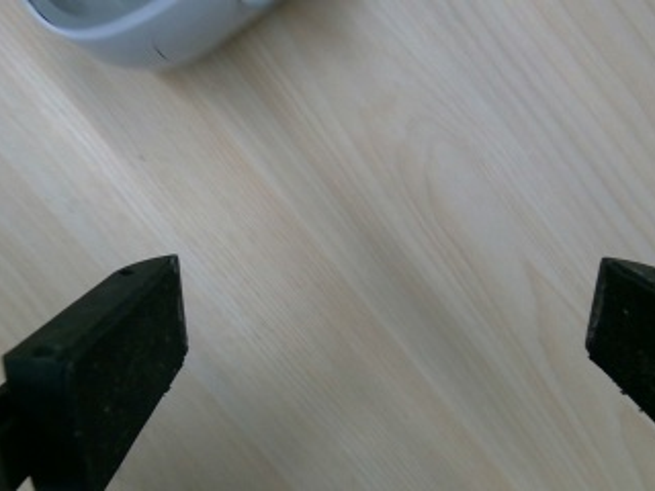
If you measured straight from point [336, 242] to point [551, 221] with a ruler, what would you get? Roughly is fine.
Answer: Around 4 inches
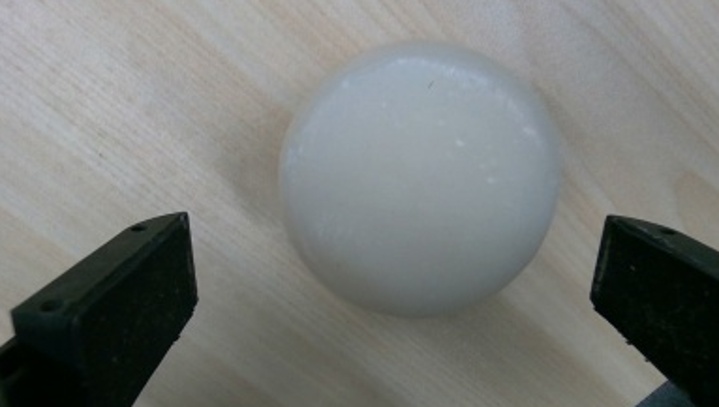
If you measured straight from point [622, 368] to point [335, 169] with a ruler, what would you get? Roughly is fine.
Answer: Around 5 inches
